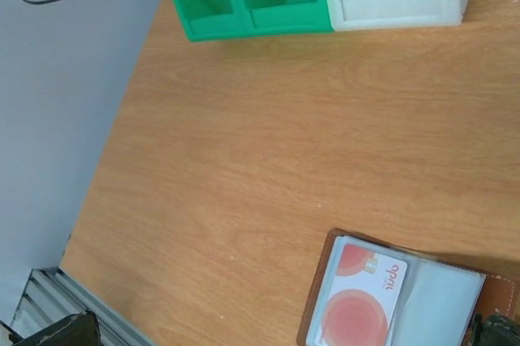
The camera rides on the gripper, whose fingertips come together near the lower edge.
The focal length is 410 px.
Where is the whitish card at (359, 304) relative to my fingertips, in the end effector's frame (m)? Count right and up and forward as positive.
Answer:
0.058, -0.141, 0.173
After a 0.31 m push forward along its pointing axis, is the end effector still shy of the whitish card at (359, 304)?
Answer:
No.
